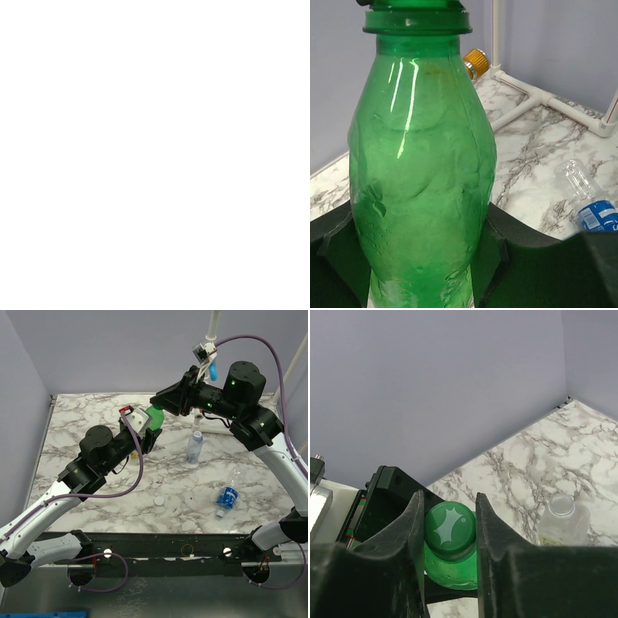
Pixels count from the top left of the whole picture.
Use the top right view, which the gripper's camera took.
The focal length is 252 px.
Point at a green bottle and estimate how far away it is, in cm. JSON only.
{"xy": [420, 161], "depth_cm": 7.2}
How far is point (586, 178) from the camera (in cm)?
47.4
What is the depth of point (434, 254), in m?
0.087
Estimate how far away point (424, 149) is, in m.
0.072
